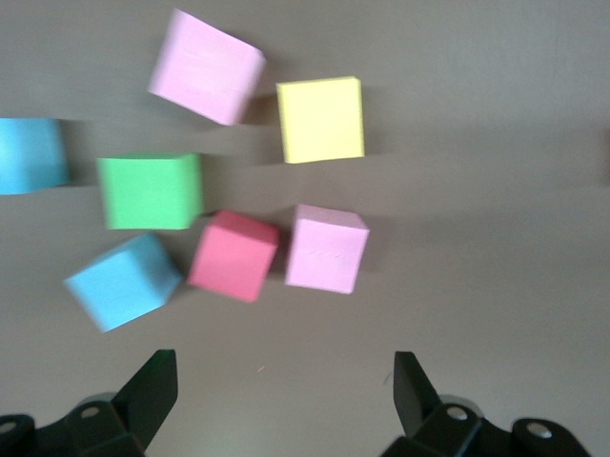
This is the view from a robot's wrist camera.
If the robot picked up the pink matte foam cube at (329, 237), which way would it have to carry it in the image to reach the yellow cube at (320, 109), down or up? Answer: up
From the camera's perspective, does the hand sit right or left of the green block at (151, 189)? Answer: right
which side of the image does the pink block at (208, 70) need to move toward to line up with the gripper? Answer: right
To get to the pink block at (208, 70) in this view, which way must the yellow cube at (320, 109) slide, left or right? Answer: left
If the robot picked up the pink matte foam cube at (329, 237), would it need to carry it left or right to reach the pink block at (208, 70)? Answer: left
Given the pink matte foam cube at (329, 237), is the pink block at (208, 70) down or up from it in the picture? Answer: up
